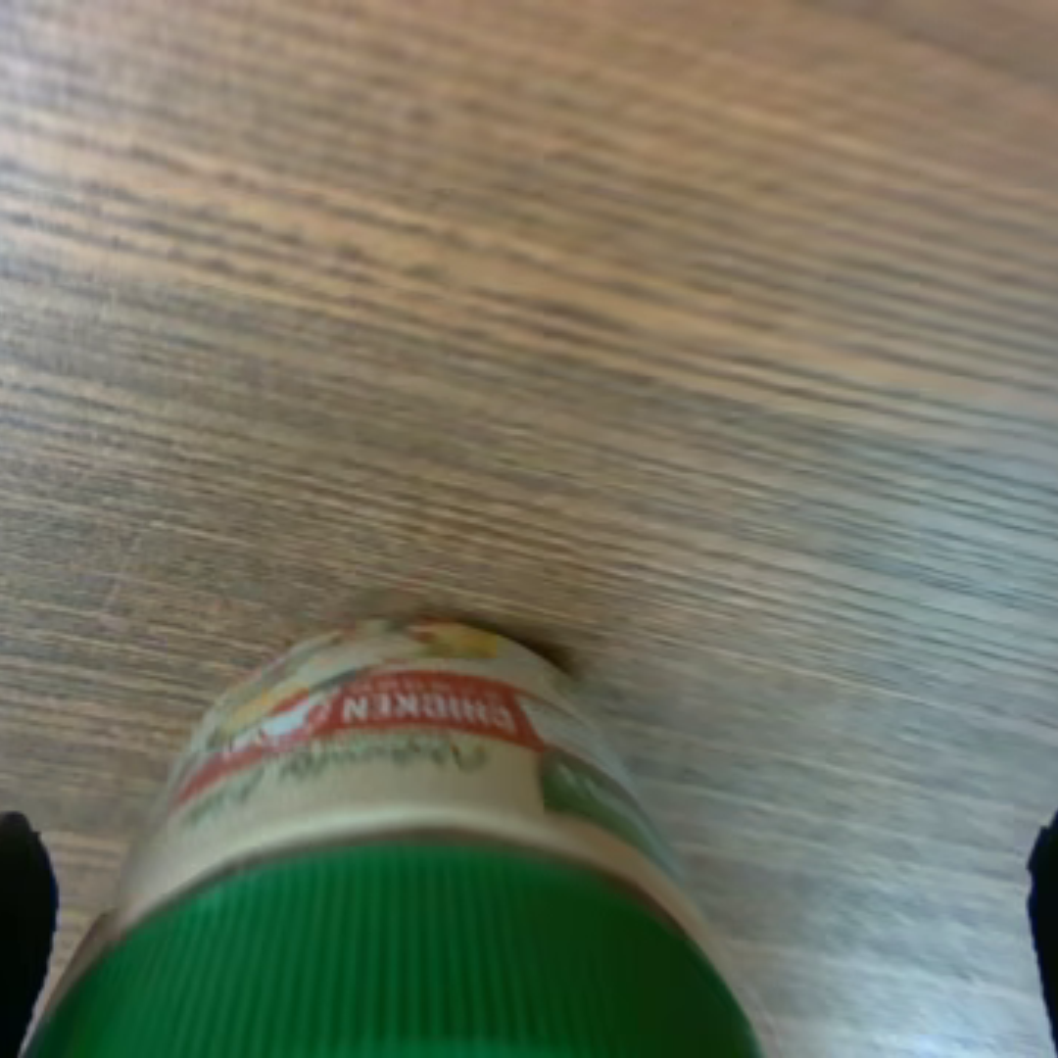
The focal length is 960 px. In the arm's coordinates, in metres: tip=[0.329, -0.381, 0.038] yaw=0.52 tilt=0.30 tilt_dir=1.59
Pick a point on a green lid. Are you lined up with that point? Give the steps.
Green lid: at (421, 950)
Spot straight below the gripper: (536, 868)
Offset right in the picture ≈ -0.013 m
Offset up in the picture ≈ 0.008 m (measured parallel to the ground, though from here the point appears below the landing spot)
Picture right, in the arm's axes = (cos(yaw), sin(yaw)) = (cos(0.52), sin(0.52)) = (0.868, 0.497)
Picture up, in the arm's axes = (-sin(yaw), cos(yaw)) = (-0.497, 0.868)
Move = offset right × picture right + offset up × picture up = -0.013 × (0.868, 0.497) + 0.008 × (-0.497, 0.868) = (-0.015, 0.000) m
New position = tip + move = (0.329, -0.381) + (-0.015, 0.000) = (0.314, -0.381) m
Distance to move = √((-0.015)² + 0.000²) = 0.015 m
Lined up (within 0.02 m)? 0.015 < 0.02, so yes
